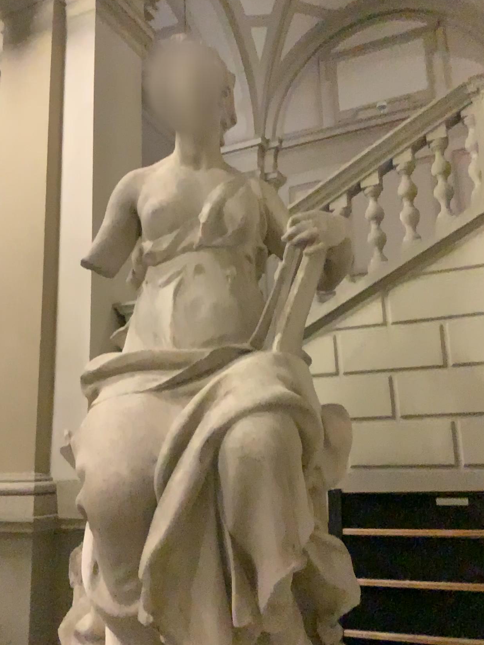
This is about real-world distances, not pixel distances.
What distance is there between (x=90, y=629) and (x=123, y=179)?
6.69 feet

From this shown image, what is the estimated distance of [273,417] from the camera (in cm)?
206

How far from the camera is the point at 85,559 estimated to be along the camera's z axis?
7.48 ft

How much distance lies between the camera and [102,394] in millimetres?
2524

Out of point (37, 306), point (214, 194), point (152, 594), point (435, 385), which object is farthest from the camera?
point (37, 306)

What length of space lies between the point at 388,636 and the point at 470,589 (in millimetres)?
464

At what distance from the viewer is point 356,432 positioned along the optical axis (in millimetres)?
4072

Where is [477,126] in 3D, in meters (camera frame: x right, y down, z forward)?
(1.54, -1.29, 4.11)

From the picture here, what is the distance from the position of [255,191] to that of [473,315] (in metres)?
1.71

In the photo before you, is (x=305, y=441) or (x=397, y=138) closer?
(x=305, y=441)

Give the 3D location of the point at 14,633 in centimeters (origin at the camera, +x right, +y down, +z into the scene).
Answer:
(-151, 206, 421)

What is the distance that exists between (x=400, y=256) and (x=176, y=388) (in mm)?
2200

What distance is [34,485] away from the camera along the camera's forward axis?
439 centimetres

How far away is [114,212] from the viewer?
2.96 metres

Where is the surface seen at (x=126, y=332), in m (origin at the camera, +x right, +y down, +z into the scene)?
(-0.51, 0.04, 2.75)

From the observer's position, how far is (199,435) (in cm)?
208

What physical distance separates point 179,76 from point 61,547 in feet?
10.6

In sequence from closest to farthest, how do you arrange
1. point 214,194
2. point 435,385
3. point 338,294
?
1. point 214,194
2. point 435,385
3. point 338,294

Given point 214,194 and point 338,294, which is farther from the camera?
point 338,294

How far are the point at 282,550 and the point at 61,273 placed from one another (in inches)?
134

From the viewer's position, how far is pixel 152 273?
2.79 m

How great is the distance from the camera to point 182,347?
8.48ft
